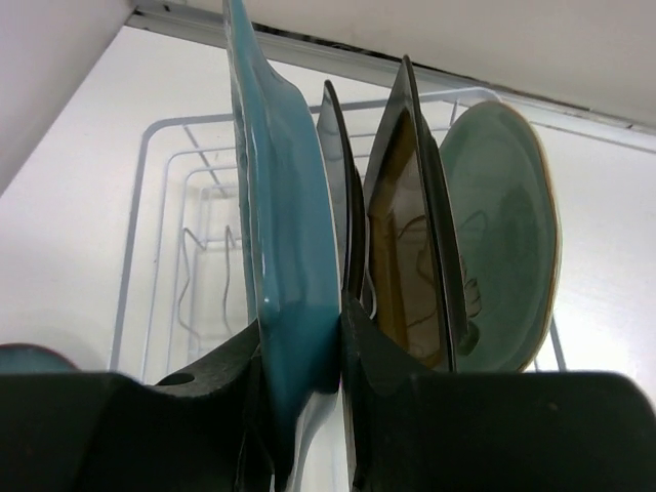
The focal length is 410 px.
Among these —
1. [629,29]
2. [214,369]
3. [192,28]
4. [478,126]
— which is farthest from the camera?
[192,28]

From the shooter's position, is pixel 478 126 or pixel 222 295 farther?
pixel 222 295

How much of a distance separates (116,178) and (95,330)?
177 mm

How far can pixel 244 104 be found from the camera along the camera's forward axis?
0.109 m

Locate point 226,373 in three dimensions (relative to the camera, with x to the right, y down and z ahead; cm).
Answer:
(-2.0, 2.4, 7.7)

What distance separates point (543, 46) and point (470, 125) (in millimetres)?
222

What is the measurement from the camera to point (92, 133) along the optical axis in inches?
19.63

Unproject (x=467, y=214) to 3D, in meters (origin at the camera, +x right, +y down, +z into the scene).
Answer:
(0.102, -0.025, 0.300)

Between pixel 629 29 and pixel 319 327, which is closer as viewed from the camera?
pixel 319 327

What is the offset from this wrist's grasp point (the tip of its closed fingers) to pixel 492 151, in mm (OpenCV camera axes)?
(110, -82, 110)

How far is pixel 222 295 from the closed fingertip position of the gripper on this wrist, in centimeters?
28.0

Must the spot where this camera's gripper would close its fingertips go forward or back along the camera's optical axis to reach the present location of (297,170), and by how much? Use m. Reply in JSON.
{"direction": "back", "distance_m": 0.034}

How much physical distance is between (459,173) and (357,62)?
276mm

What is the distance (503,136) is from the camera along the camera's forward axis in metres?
0.245

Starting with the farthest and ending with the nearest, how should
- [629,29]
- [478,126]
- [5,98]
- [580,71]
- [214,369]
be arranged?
[5,98]
[580,71]
[629,29]
[478,126]
[214,369]

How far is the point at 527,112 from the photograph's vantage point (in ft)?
1.516

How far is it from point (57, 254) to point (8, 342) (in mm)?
100

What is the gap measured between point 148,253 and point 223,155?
14.0 centimetres

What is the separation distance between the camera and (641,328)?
14.31 inches

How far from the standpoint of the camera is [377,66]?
50.3 centimetres

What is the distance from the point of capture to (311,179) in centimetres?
11.7

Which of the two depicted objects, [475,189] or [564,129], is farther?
[564,129]

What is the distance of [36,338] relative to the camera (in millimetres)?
409

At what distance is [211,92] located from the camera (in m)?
0.505

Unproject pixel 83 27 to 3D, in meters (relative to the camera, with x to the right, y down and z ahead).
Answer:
(-0.334, -0.301, 0.543)

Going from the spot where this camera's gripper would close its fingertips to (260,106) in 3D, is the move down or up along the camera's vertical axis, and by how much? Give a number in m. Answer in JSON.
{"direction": "up", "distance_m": 0.058}

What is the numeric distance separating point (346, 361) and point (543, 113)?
48.0 cm
